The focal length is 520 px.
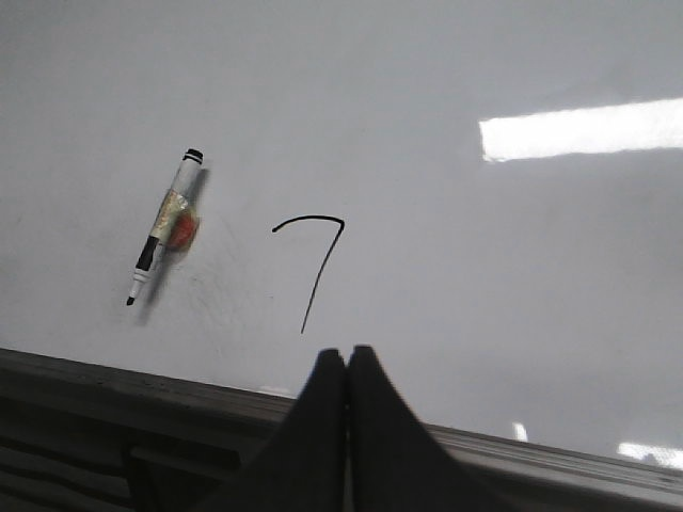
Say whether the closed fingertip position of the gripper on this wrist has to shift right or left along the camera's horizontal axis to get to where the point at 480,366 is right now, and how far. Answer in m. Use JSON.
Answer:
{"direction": "right", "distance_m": 0.080}

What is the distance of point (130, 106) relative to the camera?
0.522 metres

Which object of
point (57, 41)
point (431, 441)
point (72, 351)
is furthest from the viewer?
point (57, 41)

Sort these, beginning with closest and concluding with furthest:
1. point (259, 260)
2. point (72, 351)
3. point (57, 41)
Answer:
point (259, 260), point (72, 351), point (57, 41)

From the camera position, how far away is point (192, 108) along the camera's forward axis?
48.6 centimetres

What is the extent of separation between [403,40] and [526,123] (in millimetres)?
125

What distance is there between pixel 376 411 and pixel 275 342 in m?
0.298

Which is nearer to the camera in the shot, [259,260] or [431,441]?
[431,441]

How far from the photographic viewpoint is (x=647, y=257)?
0.975 ft

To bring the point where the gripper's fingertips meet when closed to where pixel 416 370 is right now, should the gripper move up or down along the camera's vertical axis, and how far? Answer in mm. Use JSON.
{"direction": "down", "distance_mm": 47}

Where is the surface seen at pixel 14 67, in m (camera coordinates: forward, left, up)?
(0.634, 0.399, 0.213)

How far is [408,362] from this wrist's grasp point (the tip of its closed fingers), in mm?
223

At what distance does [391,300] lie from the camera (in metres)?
0.349

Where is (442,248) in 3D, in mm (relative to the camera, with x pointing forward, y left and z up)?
(346, -64, -2)

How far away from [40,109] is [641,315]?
2.007 feet

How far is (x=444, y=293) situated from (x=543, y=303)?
0.059 metres

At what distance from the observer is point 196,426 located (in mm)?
399

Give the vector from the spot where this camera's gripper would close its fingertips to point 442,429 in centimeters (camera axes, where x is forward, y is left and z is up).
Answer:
(19.5, -5.7, -7.8)

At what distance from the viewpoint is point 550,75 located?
354mm

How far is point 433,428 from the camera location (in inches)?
12.40

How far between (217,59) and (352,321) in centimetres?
29.2

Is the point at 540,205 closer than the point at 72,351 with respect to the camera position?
Yes

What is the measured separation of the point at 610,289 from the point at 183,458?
15.86 inches

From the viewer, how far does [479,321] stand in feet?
1.056

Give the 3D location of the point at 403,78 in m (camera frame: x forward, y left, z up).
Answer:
(0.400, -0.044, 0.127)

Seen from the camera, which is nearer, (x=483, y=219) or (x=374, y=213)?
(x=483, y=219)

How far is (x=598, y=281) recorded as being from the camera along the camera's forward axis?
30.3 centimetres
